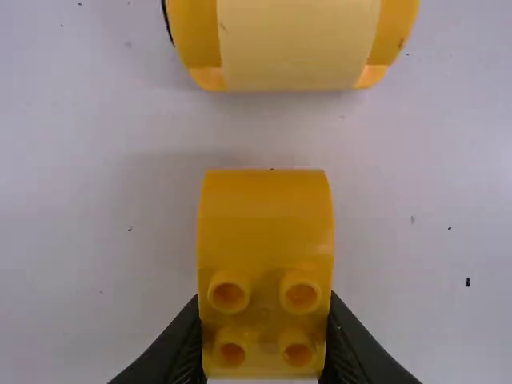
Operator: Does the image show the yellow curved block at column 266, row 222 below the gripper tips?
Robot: No.
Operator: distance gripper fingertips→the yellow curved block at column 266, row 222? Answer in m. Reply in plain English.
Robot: The Euclidean distance from the gripper fingertips to the yellow curved block at column 266, row 222 is 0.03 metres.
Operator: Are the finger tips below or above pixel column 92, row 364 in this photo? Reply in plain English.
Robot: The finger tips appear above pixel column 92, row 364 in the photo.
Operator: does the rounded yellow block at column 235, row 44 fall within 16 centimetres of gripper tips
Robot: yes
